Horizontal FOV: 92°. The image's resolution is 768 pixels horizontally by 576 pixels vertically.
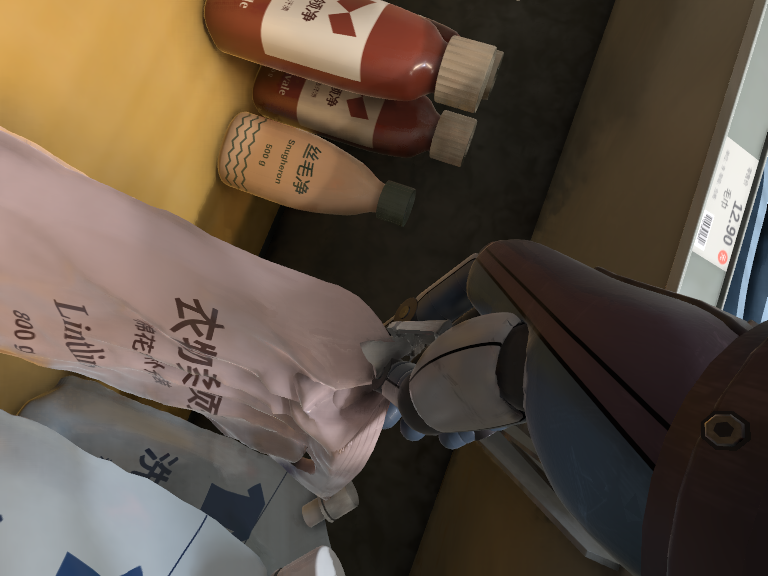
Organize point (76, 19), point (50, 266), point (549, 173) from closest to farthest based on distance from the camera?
point (50, 266)
point (76, 19)
point (549, 173)

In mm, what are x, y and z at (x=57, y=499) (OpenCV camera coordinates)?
(-133, 86, 151)

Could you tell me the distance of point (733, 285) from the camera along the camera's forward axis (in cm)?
18.9

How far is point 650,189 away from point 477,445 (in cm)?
26.9

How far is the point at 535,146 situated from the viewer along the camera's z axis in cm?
53.4

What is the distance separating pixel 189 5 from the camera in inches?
11.22

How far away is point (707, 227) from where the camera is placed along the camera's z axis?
15.7 cm

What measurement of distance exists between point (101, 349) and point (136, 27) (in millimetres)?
228

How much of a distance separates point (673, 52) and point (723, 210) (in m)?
0.17

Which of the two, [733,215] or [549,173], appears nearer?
[733,215]

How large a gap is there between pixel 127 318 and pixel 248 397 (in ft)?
0.19

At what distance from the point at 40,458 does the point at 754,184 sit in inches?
13.15

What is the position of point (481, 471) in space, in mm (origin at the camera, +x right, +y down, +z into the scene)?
(85, 159, 322)

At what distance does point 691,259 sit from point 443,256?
372mm

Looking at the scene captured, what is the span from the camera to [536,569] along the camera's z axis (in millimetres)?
178

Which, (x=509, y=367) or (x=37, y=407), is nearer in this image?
(x=509, y=367)

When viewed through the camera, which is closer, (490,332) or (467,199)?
(490,332)

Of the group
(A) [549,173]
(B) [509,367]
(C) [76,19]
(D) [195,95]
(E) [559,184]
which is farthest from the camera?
(A) [549,173]

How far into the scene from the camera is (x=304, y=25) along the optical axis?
0.918ft

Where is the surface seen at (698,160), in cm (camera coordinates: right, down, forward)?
(15.0, -6.1, 17.8)

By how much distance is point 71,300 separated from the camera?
142mm

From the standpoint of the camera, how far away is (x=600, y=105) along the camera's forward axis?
401 mm

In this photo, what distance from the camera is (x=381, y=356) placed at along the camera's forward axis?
13.1cm
